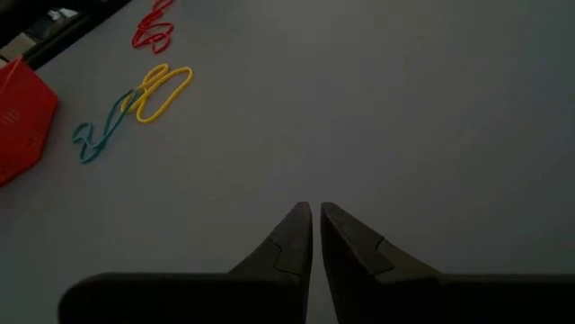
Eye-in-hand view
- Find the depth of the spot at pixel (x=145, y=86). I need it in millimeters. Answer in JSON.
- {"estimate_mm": 293}
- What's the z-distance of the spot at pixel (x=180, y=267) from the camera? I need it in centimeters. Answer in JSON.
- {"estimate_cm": 16.3}
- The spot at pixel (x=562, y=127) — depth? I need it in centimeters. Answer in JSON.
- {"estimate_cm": 12.4}
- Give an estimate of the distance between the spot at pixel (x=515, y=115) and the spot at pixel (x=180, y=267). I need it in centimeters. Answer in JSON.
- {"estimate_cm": 18.7}
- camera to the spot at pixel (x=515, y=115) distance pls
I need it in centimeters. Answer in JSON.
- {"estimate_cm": 13.5}
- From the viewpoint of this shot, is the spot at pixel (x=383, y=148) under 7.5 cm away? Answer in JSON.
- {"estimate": false}
